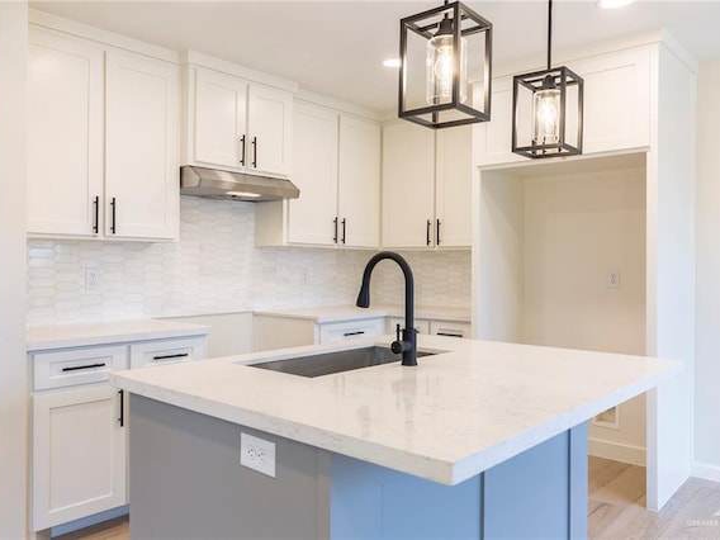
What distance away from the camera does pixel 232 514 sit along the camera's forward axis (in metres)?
1.43

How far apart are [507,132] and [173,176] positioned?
1.96 metres

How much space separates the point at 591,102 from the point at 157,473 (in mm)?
2801

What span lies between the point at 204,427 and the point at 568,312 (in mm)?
3098

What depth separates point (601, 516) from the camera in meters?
2.96

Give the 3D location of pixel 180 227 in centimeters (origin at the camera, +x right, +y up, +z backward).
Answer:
(-111, 26, -366)

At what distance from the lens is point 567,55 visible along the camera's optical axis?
328 cm

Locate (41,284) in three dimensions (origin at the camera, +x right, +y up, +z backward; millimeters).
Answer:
(-1636, -75, -3022)

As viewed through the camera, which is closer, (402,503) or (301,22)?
(402,503)

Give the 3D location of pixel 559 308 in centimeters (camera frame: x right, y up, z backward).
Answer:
(136, -26, -406)

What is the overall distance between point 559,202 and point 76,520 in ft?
11.1

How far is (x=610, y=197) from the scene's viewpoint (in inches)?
150

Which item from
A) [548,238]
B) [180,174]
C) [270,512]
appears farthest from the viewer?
[548,238]

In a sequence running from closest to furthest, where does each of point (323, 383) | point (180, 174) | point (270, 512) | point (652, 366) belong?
point (270, 512) < point (323, 383) < point (652, 366) < point (180, 174)

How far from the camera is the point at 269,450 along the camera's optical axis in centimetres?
133

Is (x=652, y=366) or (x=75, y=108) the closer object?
(x=652, y=366)

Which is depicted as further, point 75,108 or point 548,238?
point 548,238

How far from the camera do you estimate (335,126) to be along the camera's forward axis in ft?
14.1

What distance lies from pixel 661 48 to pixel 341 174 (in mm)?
2170

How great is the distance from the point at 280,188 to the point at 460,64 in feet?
7.34

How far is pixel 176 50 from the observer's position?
3.27m

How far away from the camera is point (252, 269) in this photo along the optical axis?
4.11m

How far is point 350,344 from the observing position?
2.30 metres
